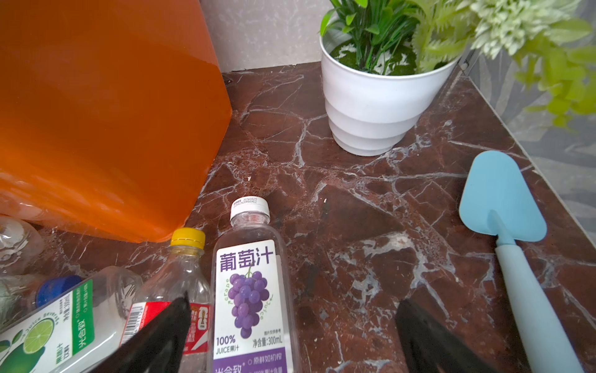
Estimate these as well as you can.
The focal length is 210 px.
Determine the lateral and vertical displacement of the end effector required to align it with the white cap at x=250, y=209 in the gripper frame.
3.7 cm left and 2.3 cm down.
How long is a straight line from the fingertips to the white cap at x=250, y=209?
Around 12.2 cm.
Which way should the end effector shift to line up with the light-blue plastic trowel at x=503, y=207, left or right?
Right.
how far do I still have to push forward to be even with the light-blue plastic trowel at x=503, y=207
Around 12.1 cm.
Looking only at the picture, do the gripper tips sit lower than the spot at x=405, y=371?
No.
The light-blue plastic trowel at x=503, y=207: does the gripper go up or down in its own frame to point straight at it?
Down.
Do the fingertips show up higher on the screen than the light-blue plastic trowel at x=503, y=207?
No.
